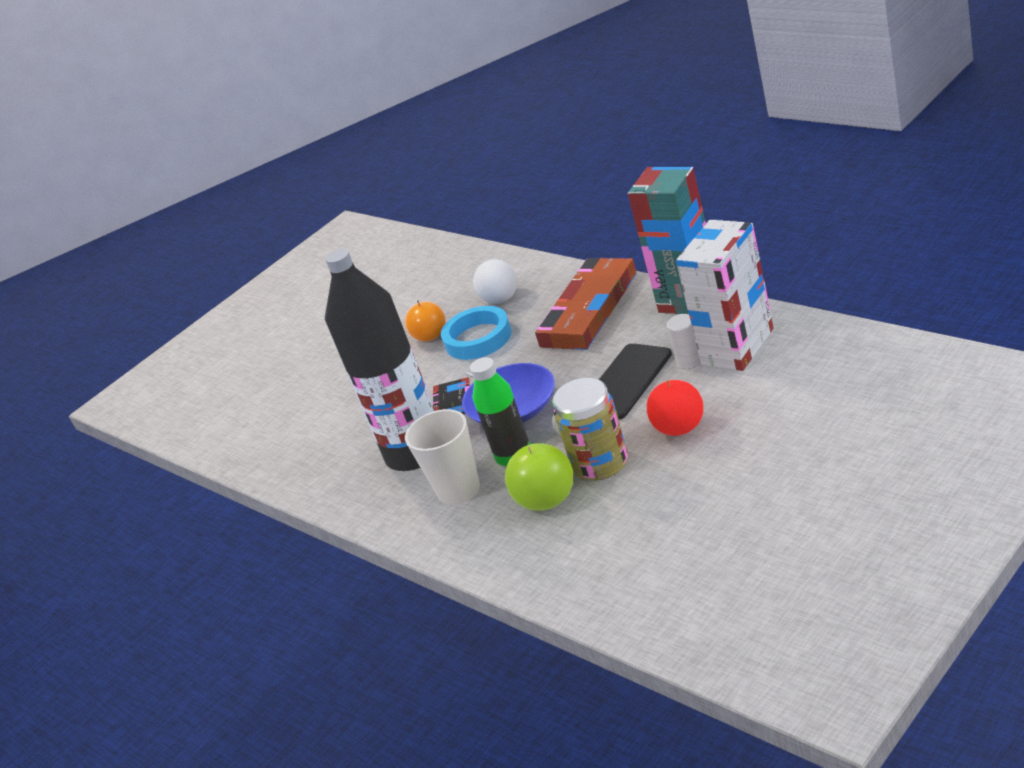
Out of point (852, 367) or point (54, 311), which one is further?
point (54, 311)

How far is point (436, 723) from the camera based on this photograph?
2344mm

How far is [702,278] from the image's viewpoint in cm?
175.4

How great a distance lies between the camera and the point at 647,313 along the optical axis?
198.8 centimetres

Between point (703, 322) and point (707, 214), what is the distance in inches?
66.61

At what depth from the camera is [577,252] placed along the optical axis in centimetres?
346.7

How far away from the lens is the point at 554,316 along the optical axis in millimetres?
1996

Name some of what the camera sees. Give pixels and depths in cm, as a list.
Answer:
- bottle (497, 411): 174.2 cm

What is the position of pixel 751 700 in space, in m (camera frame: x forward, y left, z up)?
(1.384, -0.237, -0.313)

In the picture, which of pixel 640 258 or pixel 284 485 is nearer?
pixel 284 485

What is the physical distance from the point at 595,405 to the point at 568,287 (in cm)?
42.5

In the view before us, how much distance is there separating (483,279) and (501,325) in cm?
9.5

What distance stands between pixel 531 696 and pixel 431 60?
8.893ft

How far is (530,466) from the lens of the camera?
166.0 centimetres

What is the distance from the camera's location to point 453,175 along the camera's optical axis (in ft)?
13.15

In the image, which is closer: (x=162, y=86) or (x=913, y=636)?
(x=913, y=636)

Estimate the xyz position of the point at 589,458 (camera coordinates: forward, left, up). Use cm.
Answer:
(169.4, -9.4, -9.0)

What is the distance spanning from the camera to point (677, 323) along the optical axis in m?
1.83
